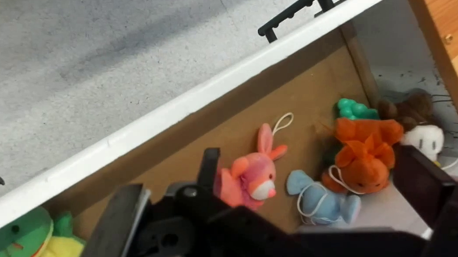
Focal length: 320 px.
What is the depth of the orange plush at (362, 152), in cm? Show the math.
Real size ~ 6.1 cm
Edge pixels: (353, 191), (371, 119)
Apparent size = sqrt((371 - 353)**2 + (191 - 119)**2) = 74 px
Depth = focal length * real size / apparent size = 320 * 6.1 / 74 = 26.4 cm
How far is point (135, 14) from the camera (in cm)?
68.9
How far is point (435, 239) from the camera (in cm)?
8.1
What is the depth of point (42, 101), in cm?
63.8
